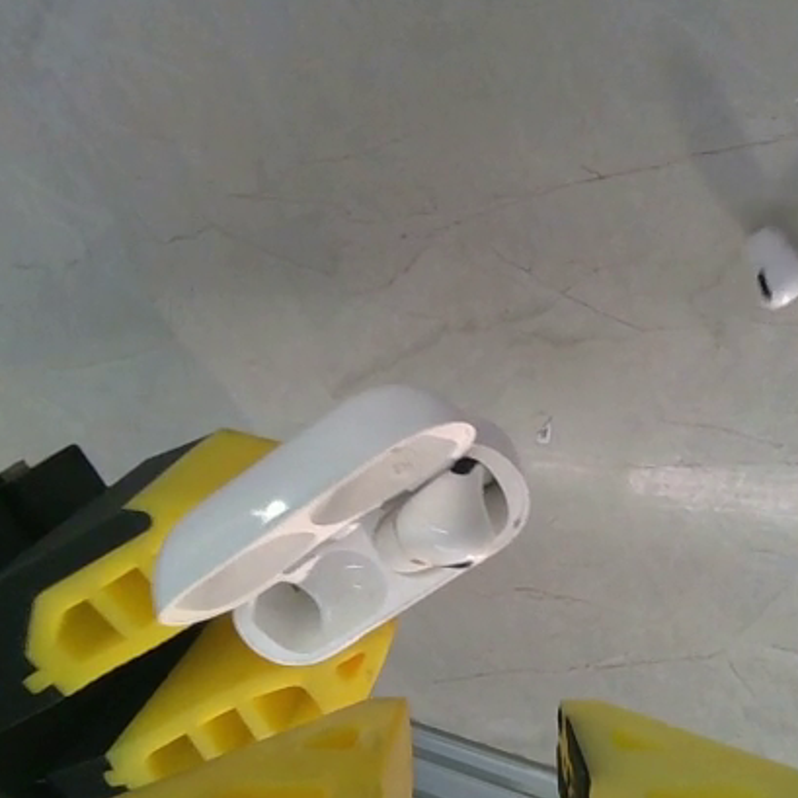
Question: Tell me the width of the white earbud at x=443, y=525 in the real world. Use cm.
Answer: 2.1 cm

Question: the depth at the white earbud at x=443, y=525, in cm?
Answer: 13.3 cm

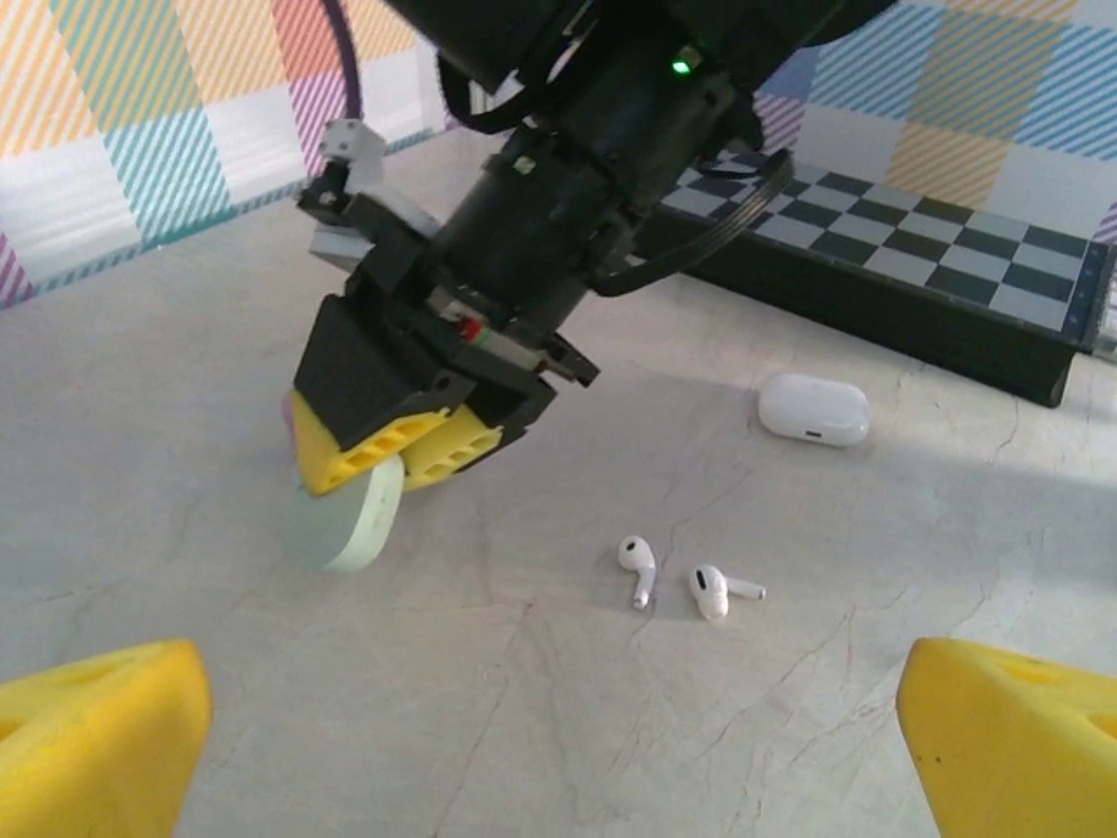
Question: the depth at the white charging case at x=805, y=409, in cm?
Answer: 37.8 cm

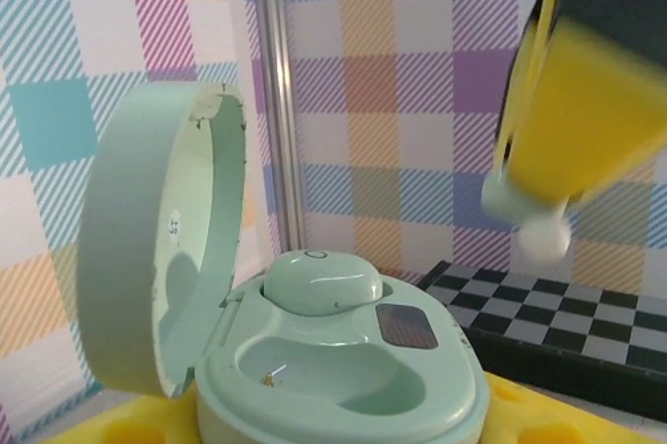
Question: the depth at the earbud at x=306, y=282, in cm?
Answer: 8.4 cm

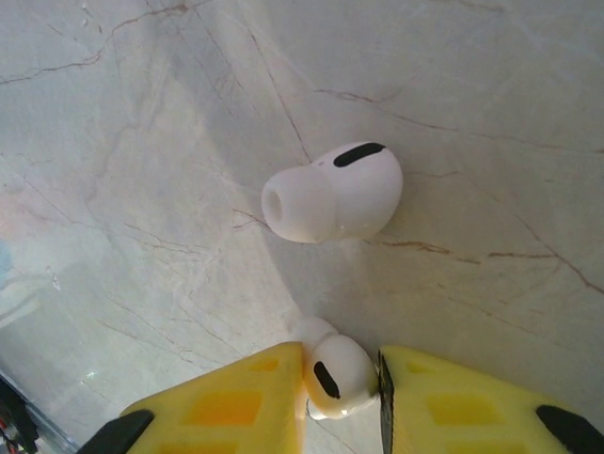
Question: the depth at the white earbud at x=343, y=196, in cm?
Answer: 6.5 cm

